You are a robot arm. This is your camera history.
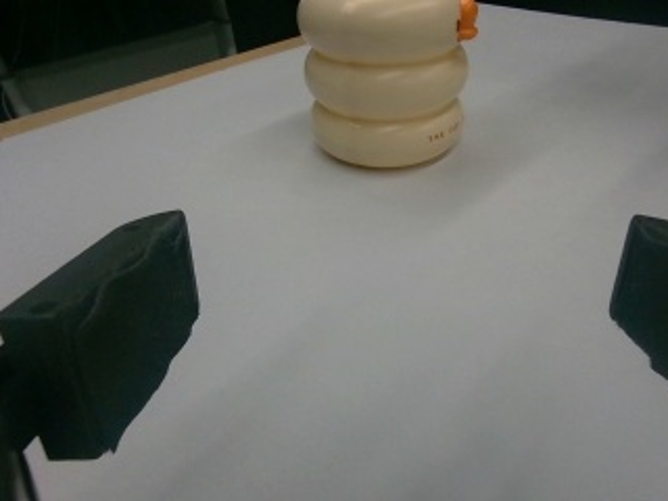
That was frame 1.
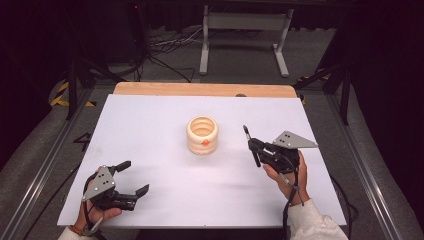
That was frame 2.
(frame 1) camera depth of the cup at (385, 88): 25.4 centimeters
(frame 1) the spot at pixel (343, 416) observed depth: 16.0 centimeters
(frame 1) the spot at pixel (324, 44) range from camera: 25.3 centimeters
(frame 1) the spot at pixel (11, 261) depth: 24.8 centimeters
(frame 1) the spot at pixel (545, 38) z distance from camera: 50.7 centimeters
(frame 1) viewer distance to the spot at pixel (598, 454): 14.0 centimeters
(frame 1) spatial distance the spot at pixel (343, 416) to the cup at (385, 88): 17.9 centimeters
